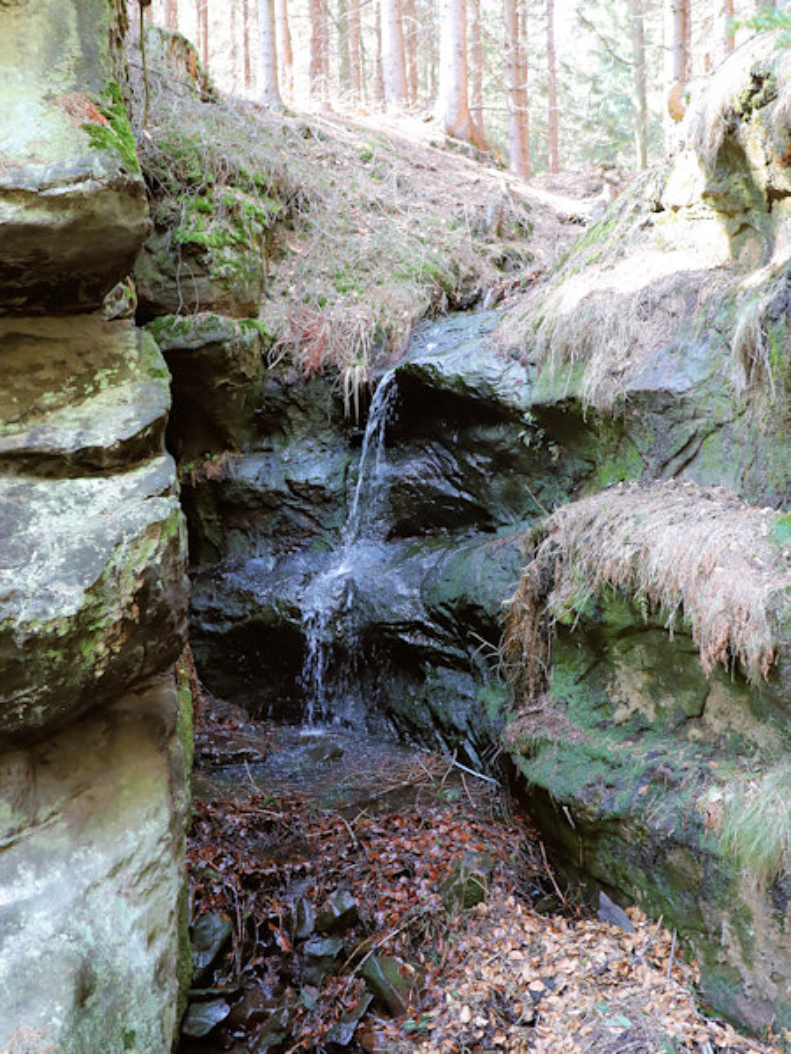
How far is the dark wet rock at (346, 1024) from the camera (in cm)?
376.2
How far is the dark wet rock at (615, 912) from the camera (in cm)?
421.9
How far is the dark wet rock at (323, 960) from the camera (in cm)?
410.9
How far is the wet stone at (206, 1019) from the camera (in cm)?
375.0
